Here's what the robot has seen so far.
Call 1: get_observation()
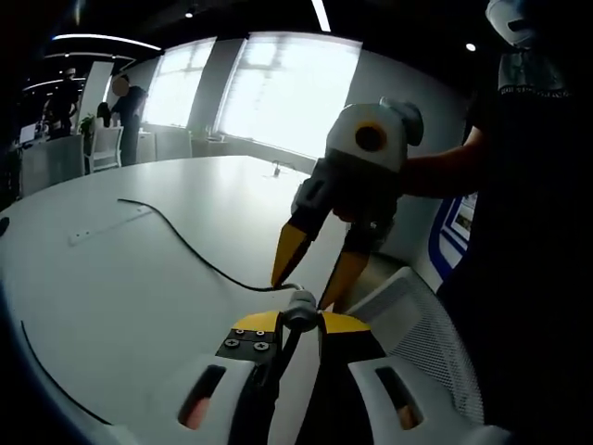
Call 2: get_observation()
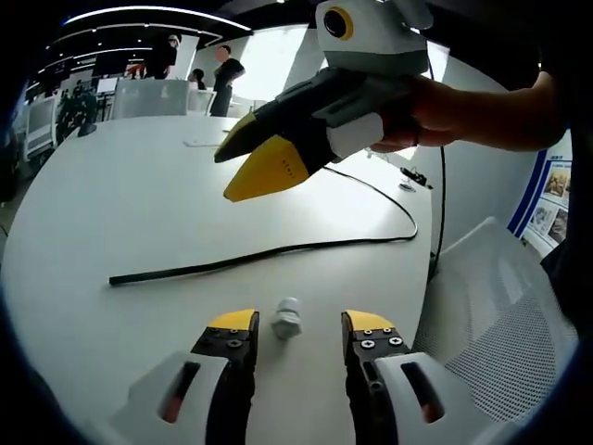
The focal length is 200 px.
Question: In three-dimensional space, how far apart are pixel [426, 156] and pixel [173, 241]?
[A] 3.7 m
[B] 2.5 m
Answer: B

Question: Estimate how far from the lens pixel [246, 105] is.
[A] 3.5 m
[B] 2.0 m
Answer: A

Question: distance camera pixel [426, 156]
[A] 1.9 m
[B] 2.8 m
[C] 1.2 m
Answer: A

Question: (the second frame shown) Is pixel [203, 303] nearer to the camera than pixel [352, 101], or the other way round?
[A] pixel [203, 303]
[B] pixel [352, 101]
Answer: B

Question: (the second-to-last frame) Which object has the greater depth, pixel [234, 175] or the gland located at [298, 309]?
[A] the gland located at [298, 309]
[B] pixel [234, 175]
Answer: B

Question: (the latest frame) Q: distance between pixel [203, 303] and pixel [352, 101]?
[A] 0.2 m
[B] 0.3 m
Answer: A

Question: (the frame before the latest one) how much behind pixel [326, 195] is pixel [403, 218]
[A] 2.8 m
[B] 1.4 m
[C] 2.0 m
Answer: C

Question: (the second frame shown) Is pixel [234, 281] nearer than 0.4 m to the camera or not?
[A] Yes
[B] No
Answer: A

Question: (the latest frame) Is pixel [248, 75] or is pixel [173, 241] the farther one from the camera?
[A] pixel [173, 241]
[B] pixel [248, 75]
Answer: B

